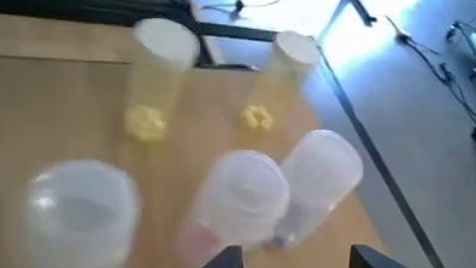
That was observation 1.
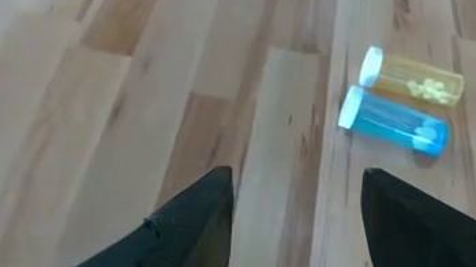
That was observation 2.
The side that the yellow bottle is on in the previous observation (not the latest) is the left.
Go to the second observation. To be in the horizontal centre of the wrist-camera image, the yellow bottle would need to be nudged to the left.
